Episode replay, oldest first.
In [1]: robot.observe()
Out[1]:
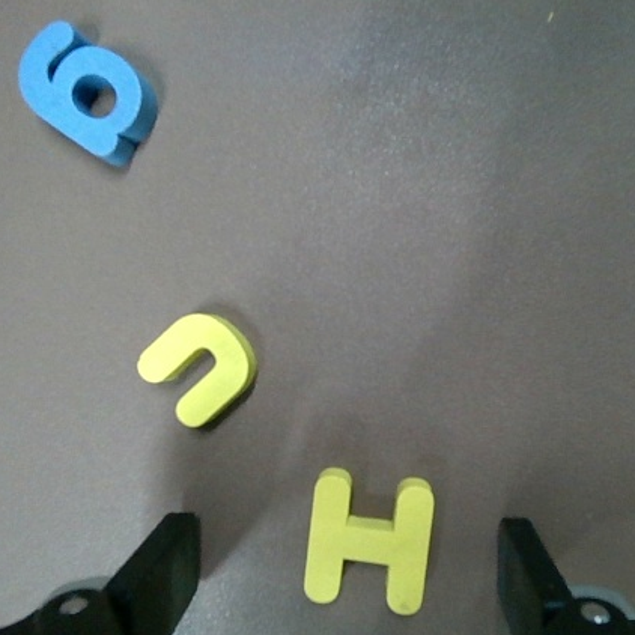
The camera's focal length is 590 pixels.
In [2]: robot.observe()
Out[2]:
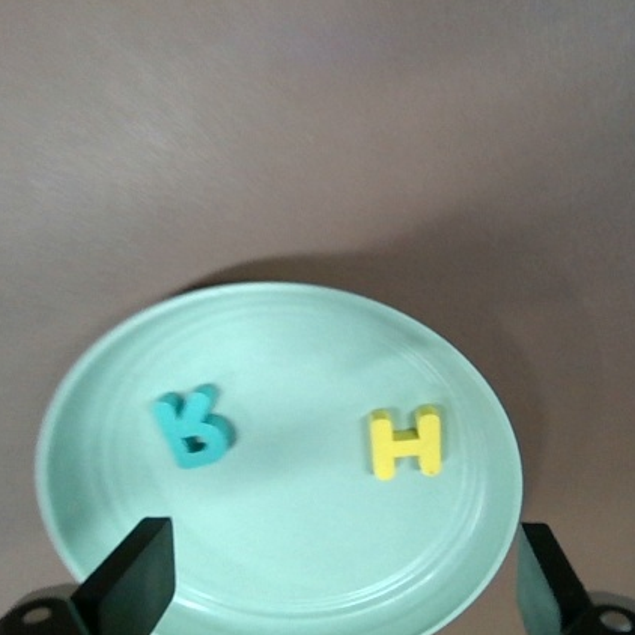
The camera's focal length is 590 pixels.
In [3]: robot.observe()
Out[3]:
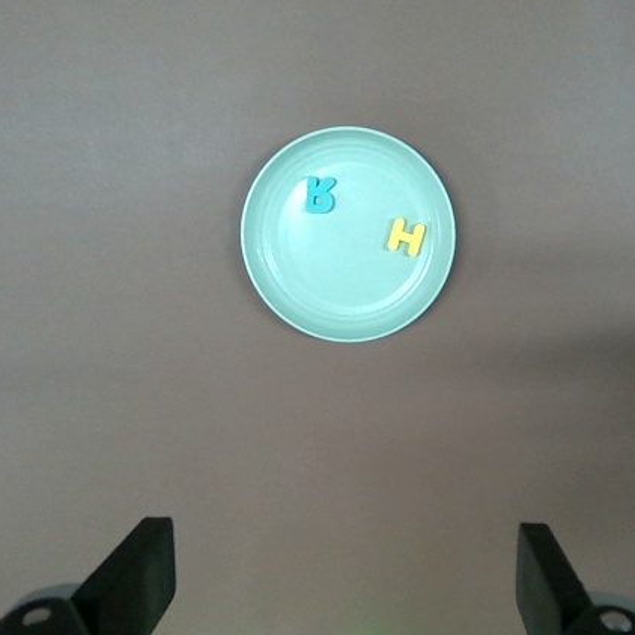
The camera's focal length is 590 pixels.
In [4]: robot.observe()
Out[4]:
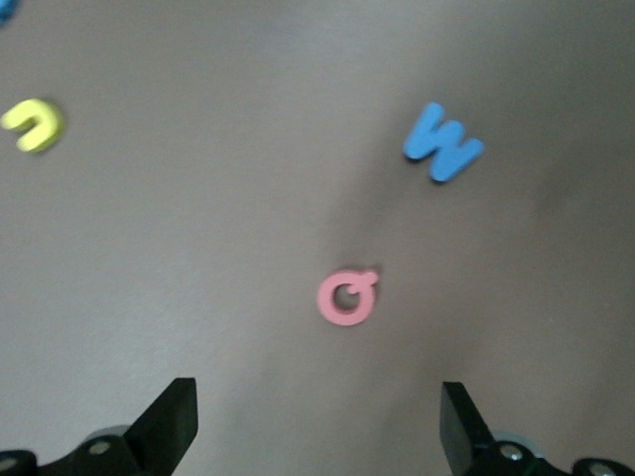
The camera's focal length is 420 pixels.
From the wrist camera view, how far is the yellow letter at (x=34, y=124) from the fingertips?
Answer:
225 millimetres
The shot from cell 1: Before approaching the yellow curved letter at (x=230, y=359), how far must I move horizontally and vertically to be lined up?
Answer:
Left: 27 millimetres; up: 57 millimetres
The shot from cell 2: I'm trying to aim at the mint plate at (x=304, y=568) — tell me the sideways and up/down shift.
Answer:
Left: 29 millimetres; down: 64 millimetres
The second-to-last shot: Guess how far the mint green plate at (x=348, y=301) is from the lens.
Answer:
579 millimetres
